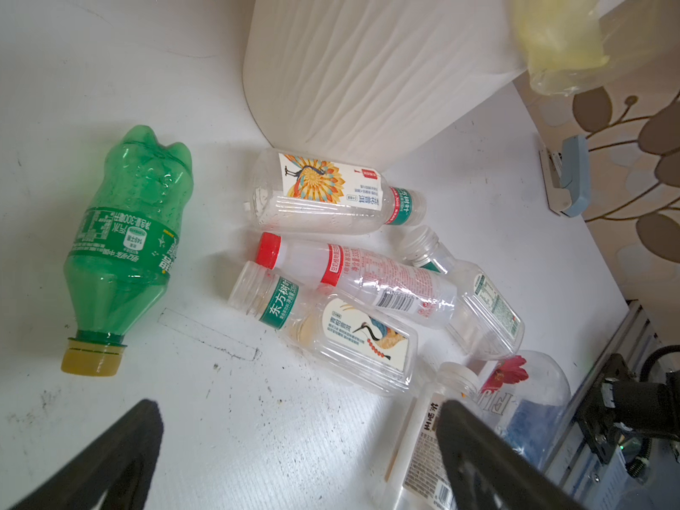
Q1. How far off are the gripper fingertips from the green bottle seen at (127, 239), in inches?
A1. 5.9

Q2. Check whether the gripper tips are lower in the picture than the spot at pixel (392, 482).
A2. no

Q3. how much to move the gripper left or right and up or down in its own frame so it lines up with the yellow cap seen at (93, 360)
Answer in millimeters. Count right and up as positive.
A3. -121, -40

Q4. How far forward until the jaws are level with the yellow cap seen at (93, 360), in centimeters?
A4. 6.5

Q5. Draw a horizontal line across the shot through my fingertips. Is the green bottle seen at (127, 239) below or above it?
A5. above

